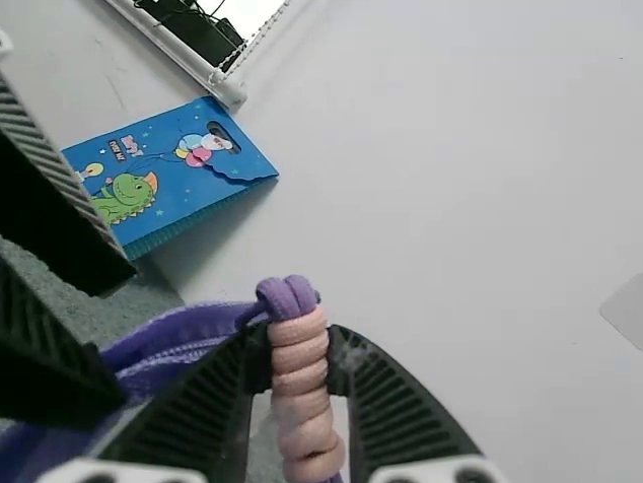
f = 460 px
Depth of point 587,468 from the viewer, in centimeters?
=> The depth of point 587,468 is 41.9 centimeters.
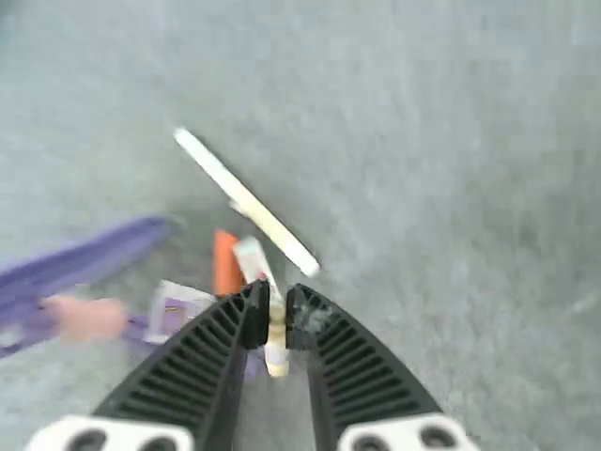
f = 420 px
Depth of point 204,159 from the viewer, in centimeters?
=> The depth of point 204,159 is 31.2 centimeters.
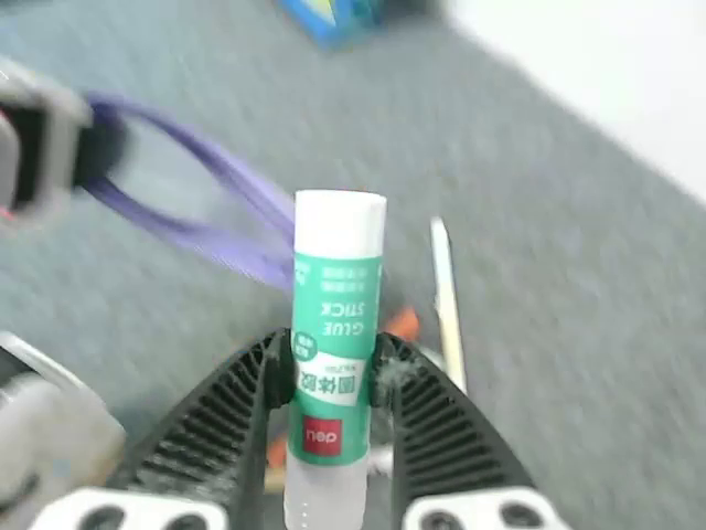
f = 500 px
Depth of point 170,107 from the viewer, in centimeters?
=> The depth of point 170,107 is 50.5 centimeters.
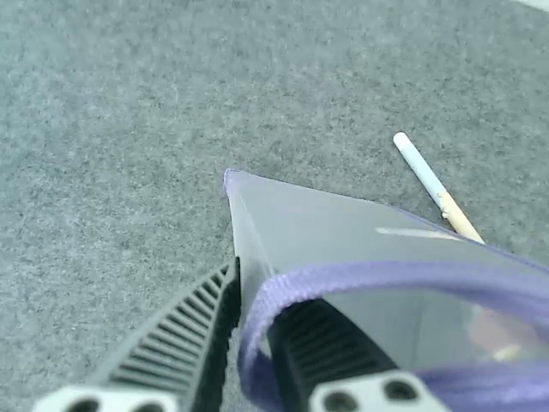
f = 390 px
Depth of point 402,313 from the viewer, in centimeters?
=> The depth of point 402,313 is 24.7 centimeters.
